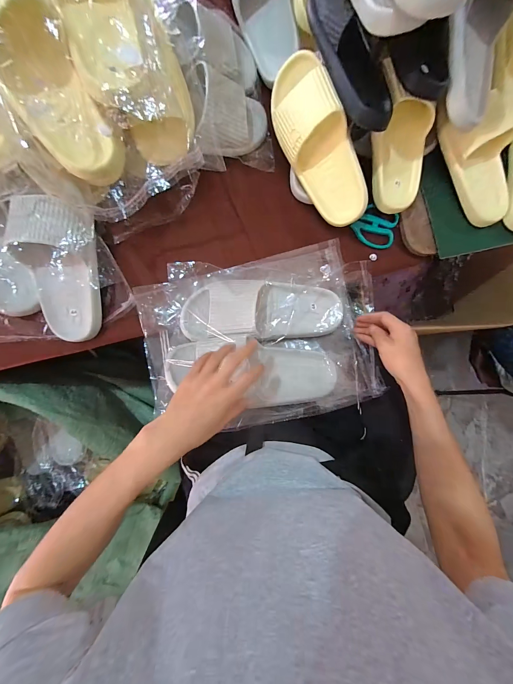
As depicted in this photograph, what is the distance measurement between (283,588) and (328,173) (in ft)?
1.833

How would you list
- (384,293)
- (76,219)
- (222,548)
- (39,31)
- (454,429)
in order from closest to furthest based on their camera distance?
(222,548)
(39,31)
(76,219)
(384,293)
(454,429)

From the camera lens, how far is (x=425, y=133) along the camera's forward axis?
0.471 m

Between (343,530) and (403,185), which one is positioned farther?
(403,185)

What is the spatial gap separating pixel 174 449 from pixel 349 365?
33.7 cm

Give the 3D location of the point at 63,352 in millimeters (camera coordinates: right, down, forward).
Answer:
(-359, 19, 510)

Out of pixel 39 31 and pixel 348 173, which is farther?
pixel 348 173

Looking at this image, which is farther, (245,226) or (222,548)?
(245,226)

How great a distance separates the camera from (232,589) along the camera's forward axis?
214 millimetres

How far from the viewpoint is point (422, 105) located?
1.474ft

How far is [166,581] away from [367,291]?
49.2 centimetres

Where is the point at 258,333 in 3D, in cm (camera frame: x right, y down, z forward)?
(0.3, -1.4, 44.4)

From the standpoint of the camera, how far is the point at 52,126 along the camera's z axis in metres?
0.334

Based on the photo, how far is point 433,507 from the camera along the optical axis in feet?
1.178

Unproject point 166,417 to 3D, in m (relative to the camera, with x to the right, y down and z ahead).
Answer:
(-0.106, 0.090, 0.325)

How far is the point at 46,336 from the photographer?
0.491 m

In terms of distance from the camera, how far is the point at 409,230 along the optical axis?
53.7 centimetres

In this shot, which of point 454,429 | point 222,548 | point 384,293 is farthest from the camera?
point 454,429

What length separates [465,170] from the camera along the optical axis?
19.75 inches

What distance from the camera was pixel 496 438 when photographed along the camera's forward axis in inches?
43.76

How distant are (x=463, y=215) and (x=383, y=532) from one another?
0.584 metres

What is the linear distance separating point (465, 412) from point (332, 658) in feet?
3.984

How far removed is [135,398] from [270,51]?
84.8 cm
